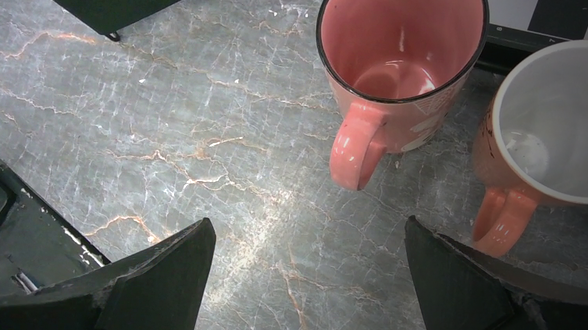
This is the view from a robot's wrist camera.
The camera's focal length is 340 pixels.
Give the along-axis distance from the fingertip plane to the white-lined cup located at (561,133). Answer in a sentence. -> Measured along the approach axis, the fingertips are short of the white-lined cup located at (561,133) by 9.2 cm.
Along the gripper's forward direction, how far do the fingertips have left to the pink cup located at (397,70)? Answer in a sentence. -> Depth-wise, along the approach, the pink cup located at (397,70) lies in front of the fingers by 17.1 cm.
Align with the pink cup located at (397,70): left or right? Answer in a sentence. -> The side of the gripper that the pink cup located at (397,70) is on is the right.
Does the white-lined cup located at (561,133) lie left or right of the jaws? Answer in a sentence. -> Horizontally, the white-lined cup located at (561,133) is offset from the gripper to the right.
